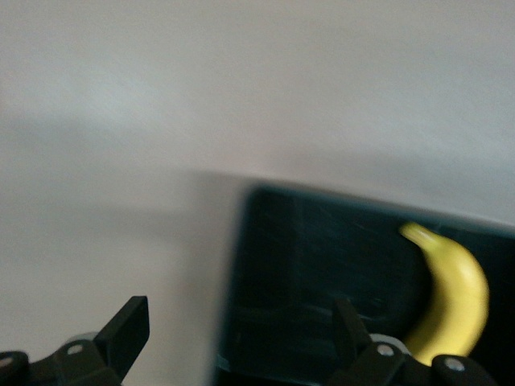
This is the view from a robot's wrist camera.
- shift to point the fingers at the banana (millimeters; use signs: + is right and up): 192, -77
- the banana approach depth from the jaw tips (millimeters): 127
